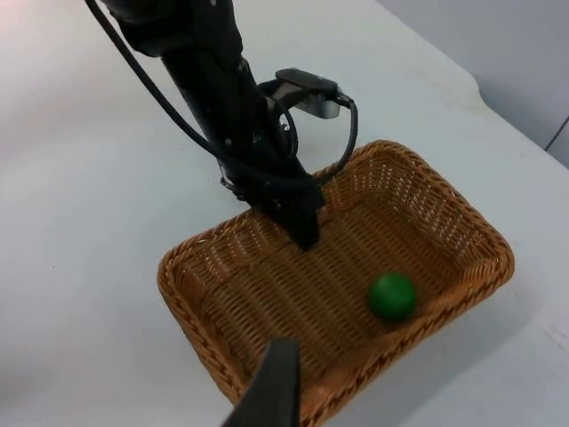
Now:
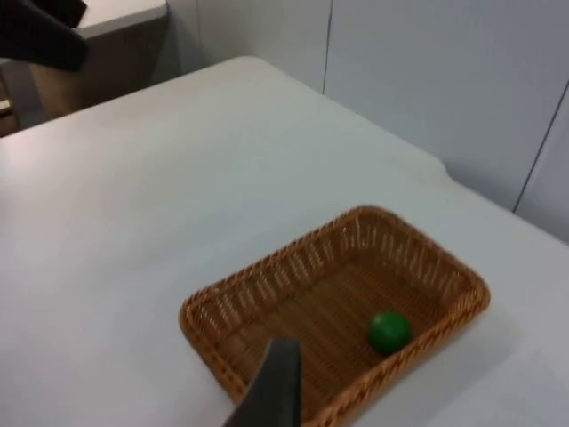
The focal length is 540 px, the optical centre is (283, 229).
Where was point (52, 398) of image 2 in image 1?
[14, 352]
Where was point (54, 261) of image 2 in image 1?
[18, 183]
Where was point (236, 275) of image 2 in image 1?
[227, 224]
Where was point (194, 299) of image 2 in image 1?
[176, 253]
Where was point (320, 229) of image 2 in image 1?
[327, 171]
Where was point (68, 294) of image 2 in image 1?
[33, 226]
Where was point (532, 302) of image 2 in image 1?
[557, 264]
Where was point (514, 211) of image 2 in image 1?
[547, 148]
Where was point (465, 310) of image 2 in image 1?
[484, 282]
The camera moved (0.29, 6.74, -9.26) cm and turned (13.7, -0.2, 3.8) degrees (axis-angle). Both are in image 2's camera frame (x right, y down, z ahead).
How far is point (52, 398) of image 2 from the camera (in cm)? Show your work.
Match in image 1: (14, 352)
Lens distortion: small
Corrected for the turn = (14, 352) rotated by (-13.7, 0.2, -3.8) degrees = (5, 518)
Shift in y = 518 - 398 = 120 px
Pixels from centre = 518 - 229 = 289 px
Depth = (focal length * move down - pixels from centre * move ahead) / shift = (540 * 6.74 - 289 * (-9.26)) / 120 = (3639.6 - (-2676.14)) / 120 = 6315.74 / 120 = 52.6 cm
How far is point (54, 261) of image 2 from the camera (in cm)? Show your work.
Match in image 1: (18, 183)
Lens distortion: small
Corrected for the turn = (18, 183) rotated by (-13.7, 0.2, -3.8) degrees = (19, 331)
Shift in y = 331 - 261 = 70 px
Pixels from centre = 331 - 229 = 102 px
Depth = (focal length * move down - pixels from centre * move ahead) / shift = (540 * 6.74 - 102 * (-9.26)) / 70 = (3639.6 - (-944.52)) / 70 = 4584.12 / 70 = 65.5 cm
